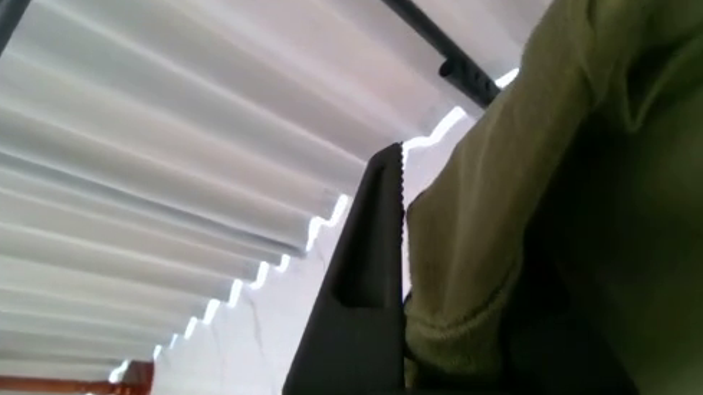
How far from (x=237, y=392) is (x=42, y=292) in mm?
845

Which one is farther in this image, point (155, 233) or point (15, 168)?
point (155, 233)

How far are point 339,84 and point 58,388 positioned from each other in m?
2.12

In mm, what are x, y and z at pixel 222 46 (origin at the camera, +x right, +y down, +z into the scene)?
(-328, -387, 1204)

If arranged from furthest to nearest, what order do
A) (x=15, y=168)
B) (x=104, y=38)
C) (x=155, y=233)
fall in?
1. (x=155, y=233)
2. (x=15, y=168)
3. (x=104, y=38)

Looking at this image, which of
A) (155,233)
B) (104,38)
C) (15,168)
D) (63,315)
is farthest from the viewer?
(63,315)

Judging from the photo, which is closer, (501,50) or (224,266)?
(501,50)

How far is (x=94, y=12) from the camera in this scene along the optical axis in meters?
1.07

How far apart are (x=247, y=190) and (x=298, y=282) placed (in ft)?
1.46

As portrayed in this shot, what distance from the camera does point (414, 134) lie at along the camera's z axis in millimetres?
1557

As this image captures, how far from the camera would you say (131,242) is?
1736mm

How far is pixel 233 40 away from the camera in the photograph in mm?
1198

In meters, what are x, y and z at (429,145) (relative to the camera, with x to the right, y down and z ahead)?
(0.269, -0.178, 1.581)

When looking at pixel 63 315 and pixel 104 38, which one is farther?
pixel 63 315

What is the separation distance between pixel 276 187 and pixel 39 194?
704 millimetres

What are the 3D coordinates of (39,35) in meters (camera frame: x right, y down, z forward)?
(-0.697, -0.367, 1.082)

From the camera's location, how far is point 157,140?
4.578 ft

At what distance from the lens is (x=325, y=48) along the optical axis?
4.104ft

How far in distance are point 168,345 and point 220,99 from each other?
1.64 meters

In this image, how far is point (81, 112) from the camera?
1275 mm

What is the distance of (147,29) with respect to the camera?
1.13 metres

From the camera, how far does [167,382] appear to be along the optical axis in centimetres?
232.9

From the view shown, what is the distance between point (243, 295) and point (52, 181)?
3.015 feet
